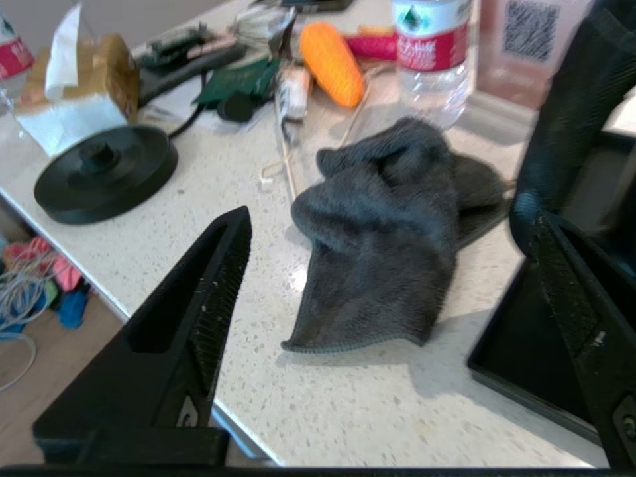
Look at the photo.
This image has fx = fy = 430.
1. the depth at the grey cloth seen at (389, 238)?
Around 29.5 cm.
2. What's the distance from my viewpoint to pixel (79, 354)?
The depth is 138.7 cm.
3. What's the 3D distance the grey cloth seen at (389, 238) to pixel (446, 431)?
They're about 12.8 cm apart.
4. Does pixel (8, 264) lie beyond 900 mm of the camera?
Yes
